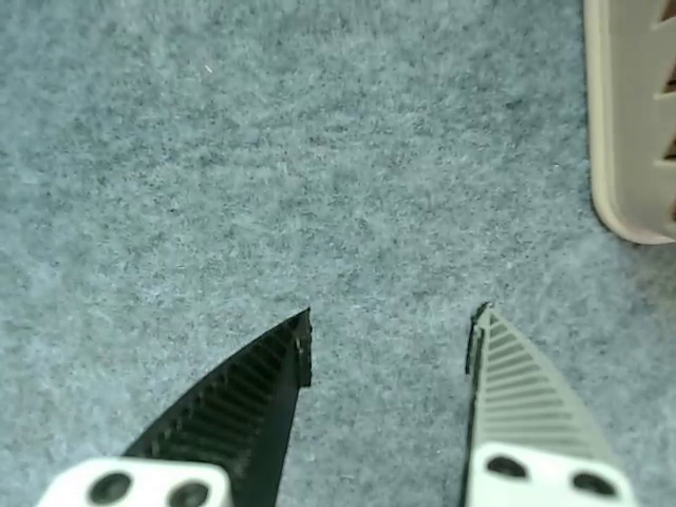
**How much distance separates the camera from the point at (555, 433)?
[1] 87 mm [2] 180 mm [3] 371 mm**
1

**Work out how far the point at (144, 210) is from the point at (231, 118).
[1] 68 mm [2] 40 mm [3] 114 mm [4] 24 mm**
2

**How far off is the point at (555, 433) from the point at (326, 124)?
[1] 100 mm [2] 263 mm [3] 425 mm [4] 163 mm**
1

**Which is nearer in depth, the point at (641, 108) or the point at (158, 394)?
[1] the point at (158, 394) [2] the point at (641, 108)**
2

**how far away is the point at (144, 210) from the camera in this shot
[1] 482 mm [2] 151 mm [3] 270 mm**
2

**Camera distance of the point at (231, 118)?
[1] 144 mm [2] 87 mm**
1

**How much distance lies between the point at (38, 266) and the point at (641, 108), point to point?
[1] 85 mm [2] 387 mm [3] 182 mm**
3

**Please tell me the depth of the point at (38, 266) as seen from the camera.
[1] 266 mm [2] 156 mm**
2

